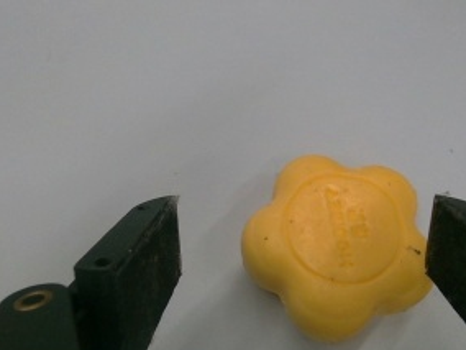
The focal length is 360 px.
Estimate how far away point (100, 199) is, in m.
0.161
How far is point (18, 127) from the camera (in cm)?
18.1
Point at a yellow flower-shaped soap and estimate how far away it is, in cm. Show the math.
Location: (333, 242)
Edge pixels: (279, 177), (406, 308)
Size in the image = √((406 - 279)² + (308 - 177)²) = 182 px
Real size ≈ 6.2 cm
Distance = focal length × real size / size in the image = 360 × 6.2 / 182 = 12.3 cm
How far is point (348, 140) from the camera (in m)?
0.174
